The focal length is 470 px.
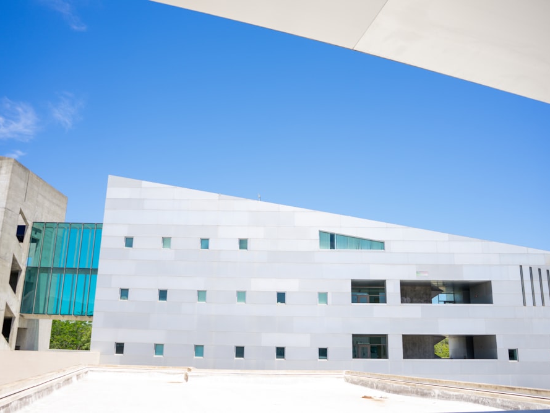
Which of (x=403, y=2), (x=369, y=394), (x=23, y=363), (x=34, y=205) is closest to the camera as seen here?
(x=403, y=2)

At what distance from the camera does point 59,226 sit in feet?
96.1

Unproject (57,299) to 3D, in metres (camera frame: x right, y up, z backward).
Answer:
(-13.02, -5.57, -28.04)

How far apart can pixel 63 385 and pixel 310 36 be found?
8643 mm

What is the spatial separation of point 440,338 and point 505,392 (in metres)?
25.0

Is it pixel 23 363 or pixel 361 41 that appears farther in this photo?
pixel 23 363

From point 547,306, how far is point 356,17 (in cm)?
2846

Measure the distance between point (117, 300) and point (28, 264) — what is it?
23.1 ft

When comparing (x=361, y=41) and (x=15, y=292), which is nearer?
(x=361, y=41)

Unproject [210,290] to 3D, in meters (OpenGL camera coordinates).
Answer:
(-3.59, -4.70, -26.22)

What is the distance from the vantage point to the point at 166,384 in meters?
11.4

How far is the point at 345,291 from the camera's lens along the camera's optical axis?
86.5 feet

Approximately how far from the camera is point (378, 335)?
26974 mm

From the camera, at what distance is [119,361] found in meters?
25.2

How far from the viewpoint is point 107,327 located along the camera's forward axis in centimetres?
2575

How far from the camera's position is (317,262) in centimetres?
2668

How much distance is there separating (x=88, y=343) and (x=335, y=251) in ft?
214

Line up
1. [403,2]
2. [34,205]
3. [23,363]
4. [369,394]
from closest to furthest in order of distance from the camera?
1. [403,2]
2. [369,394]
3. [23,363]
4. [34,205]

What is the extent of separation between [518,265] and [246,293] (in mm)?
15748

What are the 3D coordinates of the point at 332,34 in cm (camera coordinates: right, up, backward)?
(48, 142, -392)

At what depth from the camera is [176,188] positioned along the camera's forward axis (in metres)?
27.7

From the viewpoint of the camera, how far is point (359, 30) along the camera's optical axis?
3805mm

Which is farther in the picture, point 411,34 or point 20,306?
point 20,306
